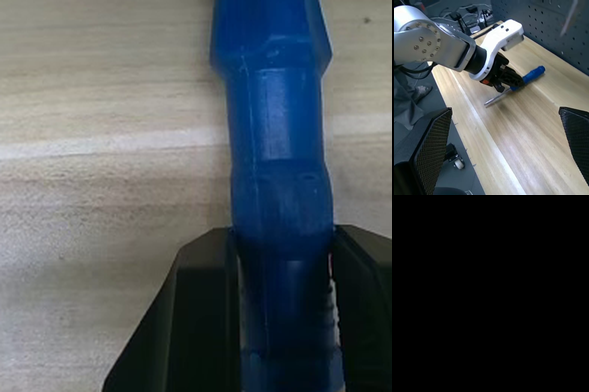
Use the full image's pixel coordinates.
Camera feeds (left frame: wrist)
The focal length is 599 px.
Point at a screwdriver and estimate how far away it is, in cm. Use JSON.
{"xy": [275, 189], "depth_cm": 9.7}
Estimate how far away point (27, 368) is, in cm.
10.8
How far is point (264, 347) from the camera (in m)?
0.097
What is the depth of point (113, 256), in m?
0.112
